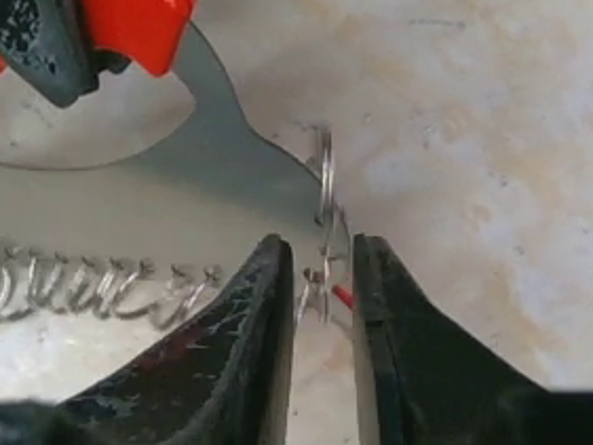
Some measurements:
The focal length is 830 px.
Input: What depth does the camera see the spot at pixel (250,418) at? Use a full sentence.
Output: The spot at pixel (250,418) has a depth from the camera of 7.4 centimetres.
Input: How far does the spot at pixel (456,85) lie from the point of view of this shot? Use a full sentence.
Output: From where the picture was taken, the spot at pixel (456,85) is about 26.1 centimetres away.
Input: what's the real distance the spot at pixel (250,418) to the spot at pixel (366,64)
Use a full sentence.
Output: The estimated distance from the spot at pixel (366,64) to the spot at pixel (250,418) is 20.1 centimetres.
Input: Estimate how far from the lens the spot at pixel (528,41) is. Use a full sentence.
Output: The spot at pixel (528,41) appears at a camera distance of 26.4 centimetres.
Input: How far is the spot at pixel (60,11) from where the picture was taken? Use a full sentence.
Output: Judging by eye, the spot at pixel (60,11) is 14.8 centimetres from the camera.
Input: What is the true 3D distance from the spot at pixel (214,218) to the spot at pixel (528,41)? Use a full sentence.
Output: Going straight from the spot at pixel (214,218) to the spot at pixel (528,41) covers 14.0 centimetres.
